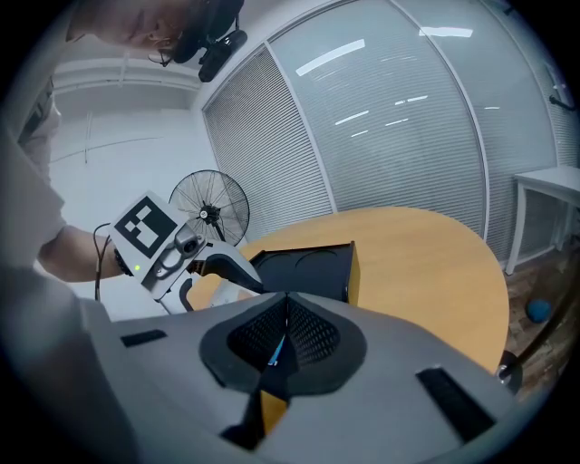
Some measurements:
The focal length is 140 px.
Compared with the surface at [340, 279], the surface at [285, 241] is farther from the lens by 500 millimetres.
The surface at [220, 153] is farther from the camera than the surface at [212, 213] by 218 millimetres.
The z-distance from the camera to the surface at [264, 210] is 1328 millimetres.
The surface at [170, 190] appears at a camera distance of 1173 millimetres.
The camera sees the surface at [355, 138] at a depth of 726 millimetres.
The 3D distance between the surface at [340, 279] and the surface at [212, 213] comes to 1228 millimetres.
